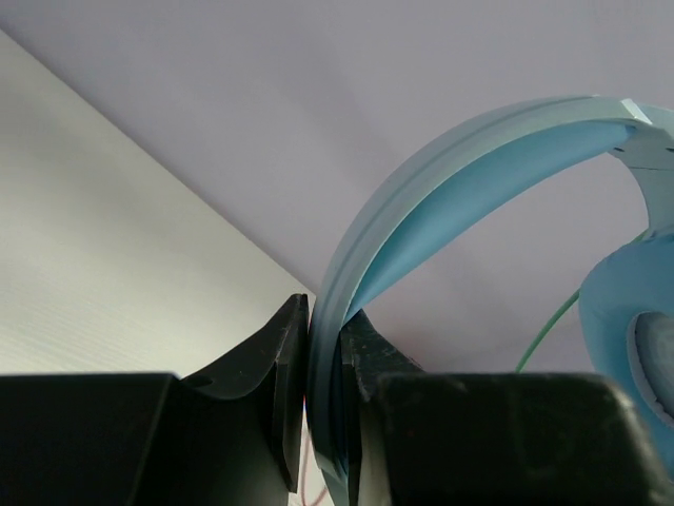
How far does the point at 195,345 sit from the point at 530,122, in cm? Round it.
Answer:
49 centimeters
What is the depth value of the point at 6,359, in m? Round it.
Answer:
0.34 meters
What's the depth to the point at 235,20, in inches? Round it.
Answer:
18 inches
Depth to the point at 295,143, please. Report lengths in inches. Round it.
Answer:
22 inches
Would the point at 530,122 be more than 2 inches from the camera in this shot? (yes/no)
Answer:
Yes
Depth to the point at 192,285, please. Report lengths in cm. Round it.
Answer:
55 centimeters
